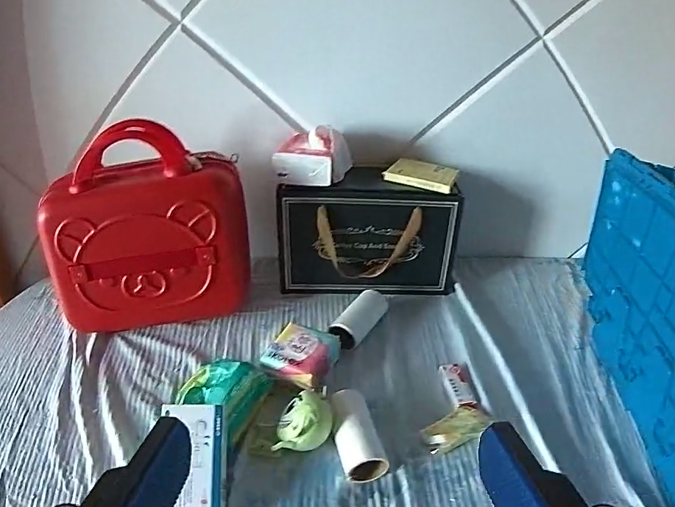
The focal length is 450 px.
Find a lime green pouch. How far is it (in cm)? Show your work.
Position in the image: (296, 422)
Edge pixels: (302, 452), (304, 391)
Size in the image = √((304 - 302)² + (452 - 391)²) = 61 px
Real size ≈ 6.6 cm
Distance from the camera = focal length · real size / size in the image = 450 · 6.6 / 61 = 48.7 cm
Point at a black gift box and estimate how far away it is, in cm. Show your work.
Position in the image: (369, 245)
Edge pixels: (277, 230), (457, 231)
Size in the image = √((457 - 277)² + (231 - 230)²) = 180 px
Real size ≈ 27.6 cm
Distance from the camera = focal length · real size / size in the image = 450 · 27.6 / 180 = 69.0 cm
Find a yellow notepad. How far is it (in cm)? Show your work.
Position in the image: (421, 173)
Edge pixels: (387, 168), (456, 182)
Size in the image = √((456 - 387)² + (182 - 168)²) = 70 px
Real size ≈ 10.9 cm
Distance from the camera = focal length · real size / size in the image = 450 · 10.9 / 70 = 70.1 cm
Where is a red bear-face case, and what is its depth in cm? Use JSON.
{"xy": [145, 249], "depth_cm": 56.5}
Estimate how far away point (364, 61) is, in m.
0.644
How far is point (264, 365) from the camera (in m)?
0.555
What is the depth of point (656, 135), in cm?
70.0
